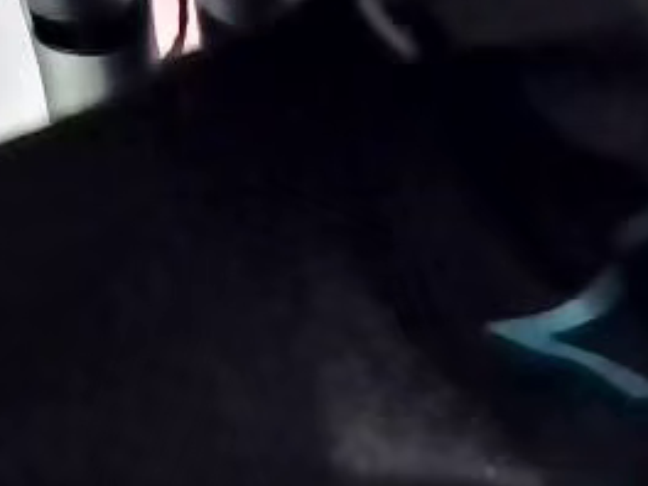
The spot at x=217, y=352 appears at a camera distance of 0.055m.
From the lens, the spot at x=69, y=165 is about 0.063m away.
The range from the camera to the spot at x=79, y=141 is 0.066m.
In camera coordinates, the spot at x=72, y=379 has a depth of 0.053m.
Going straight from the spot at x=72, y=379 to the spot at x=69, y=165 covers 0.019m.
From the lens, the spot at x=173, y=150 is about 0.064m away.
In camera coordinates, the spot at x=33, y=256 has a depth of 0.056m.
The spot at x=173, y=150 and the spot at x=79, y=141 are 0.008m apart.
